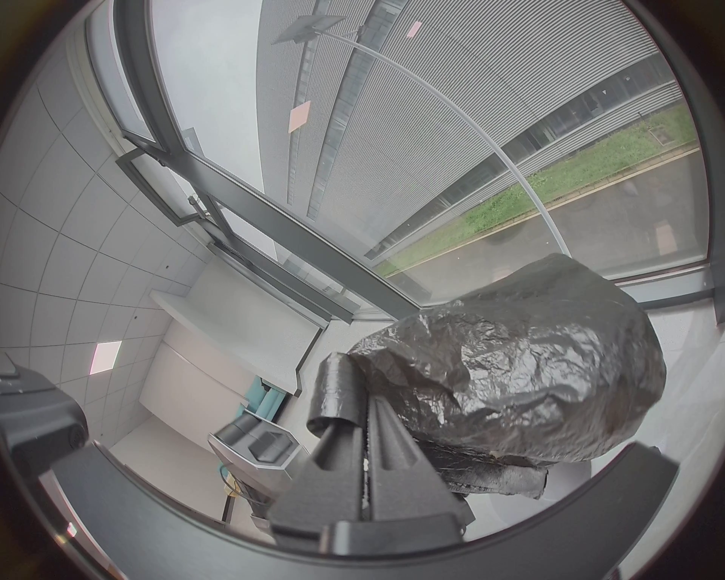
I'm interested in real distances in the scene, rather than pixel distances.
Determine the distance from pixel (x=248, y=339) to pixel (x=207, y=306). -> 1.05 metres
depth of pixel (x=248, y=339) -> 3.26 metres
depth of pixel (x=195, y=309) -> 3.05 metres
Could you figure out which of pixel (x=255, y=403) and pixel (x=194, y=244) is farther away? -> pixel (x=255, y=403)
